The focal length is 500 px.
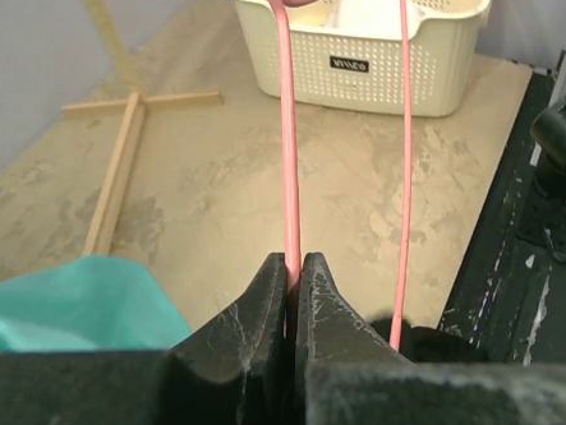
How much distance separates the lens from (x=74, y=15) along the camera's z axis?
0.84 metres

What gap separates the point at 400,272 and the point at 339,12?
19.00 inches

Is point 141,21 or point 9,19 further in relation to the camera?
point 141,21

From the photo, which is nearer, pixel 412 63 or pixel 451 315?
pixel 451 315

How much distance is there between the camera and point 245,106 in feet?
2.73

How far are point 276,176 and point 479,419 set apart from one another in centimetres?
70.8

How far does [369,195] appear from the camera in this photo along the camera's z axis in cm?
69.1

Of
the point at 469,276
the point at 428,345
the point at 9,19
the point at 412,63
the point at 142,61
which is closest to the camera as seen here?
the point at 428,345

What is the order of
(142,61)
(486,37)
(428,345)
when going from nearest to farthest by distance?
(428,345), (486,37), (142,61)

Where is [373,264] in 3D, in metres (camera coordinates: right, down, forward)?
(0.116, 0.066, 0.630)

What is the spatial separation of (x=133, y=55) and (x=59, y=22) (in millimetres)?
157

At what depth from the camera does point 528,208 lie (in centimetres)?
62.9

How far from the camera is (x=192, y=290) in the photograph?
64.8 centimetres

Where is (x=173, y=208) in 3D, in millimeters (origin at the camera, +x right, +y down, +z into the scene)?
(-156, -7, 728)

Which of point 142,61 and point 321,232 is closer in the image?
point 321,232

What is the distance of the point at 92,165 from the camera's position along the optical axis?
2.629 feet

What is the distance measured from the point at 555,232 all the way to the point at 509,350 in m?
0.17

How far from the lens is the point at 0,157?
0.82m

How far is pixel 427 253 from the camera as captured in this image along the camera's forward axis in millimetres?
629

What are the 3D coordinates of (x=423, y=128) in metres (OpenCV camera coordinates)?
(0.218, -0.131, 0.749)

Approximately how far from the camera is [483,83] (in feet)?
2.58

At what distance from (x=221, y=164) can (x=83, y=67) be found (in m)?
0.34

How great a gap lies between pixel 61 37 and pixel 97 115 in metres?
0.14
